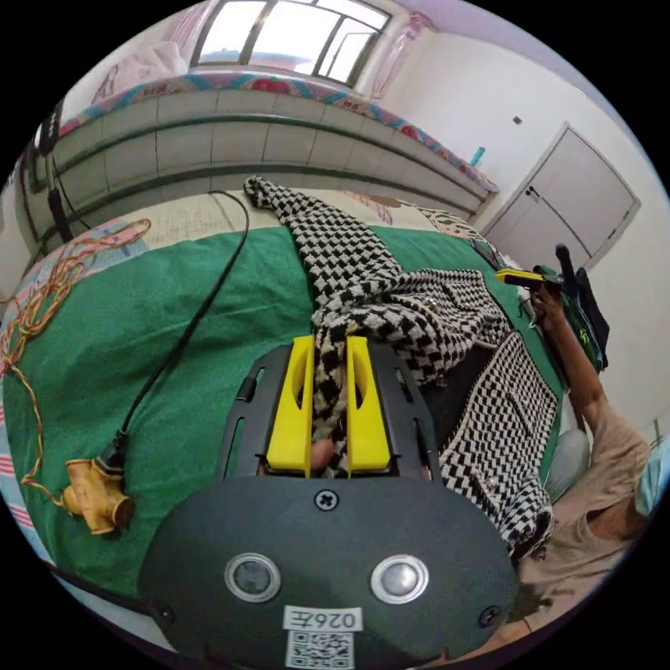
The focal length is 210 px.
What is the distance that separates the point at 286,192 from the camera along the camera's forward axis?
1.240ft

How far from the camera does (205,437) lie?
0.520ft

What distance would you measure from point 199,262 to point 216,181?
743 mm

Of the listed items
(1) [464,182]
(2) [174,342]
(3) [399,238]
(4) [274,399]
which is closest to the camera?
(4) [274,399]

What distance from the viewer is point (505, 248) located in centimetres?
164.7

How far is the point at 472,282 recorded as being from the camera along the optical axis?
0.45 meters

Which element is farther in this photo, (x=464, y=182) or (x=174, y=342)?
(x=464, y=182)

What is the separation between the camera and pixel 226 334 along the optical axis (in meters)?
0.22

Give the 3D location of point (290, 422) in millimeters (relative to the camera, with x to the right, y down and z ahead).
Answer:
(-17, 33, 73)

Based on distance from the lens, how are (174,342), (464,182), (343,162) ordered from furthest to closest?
(464,182) > (343,162) > (174,342)

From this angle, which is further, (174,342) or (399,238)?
(399,238)

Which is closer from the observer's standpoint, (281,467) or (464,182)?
(281,467)

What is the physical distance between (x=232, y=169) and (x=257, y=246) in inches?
28.54

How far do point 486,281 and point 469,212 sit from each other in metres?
1.92

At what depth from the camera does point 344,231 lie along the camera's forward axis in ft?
1.16

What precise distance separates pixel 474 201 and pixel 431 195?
770 millimetres

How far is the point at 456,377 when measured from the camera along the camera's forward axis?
27.8cm

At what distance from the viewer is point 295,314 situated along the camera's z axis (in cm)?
26.1

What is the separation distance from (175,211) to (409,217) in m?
0.66

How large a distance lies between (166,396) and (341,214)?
419 millimetres

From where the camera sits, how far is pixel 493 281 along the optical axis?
59.0cm

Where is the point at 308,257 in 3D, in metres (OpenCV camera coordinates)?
(-0.039, -0.113, 0.288)

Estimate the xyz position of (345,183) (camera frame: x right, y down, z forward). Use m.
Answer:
(0.060, -0.840, 0.972)
